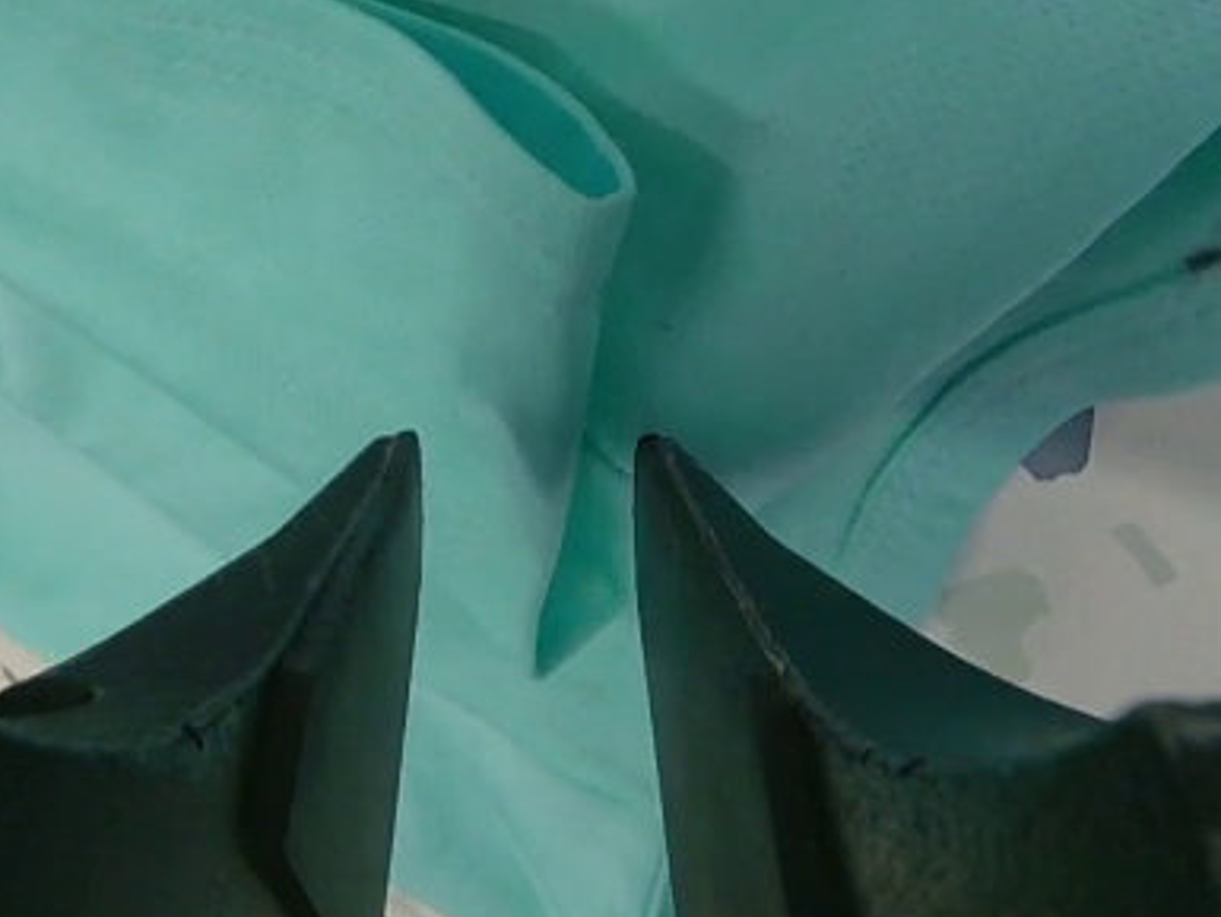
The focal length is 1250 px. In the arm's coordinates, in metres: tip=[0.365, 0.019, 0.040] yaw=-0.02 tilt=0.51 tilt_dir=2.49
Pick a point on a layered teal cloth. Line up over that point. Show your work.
Layered teal cloth: pixel (112, 55)
Where the gripper would land: (552, 424)
Error right in the image ≈ -0.063 m
Error up in the image ≈ 0.038 m
Image right, in the arm's axes = (cos(yaw), sin(yaw)) = (cos(-0.02), sin(-0.02)) = (1.000, -0.020)
Image up, in the arm's axes = (-sin(yaw), cos(yaw)) = (0.020, 1.000)
Move = error right × image right + error up × image up = -0.063 × (1.000, -0.020) + 0.038 × (0.020, 1.000) = (-0.062, 0.039) m
New position = tip + move = (0.365, 0.019) + (-0.062, 0.039) = (0.303, 0.058) m
Length of the move = √((-0.062)² + 0.039²) = 0.073 m
Lined up before the move (within 0.02 m)? 0.073 ≥ 0.02, so no
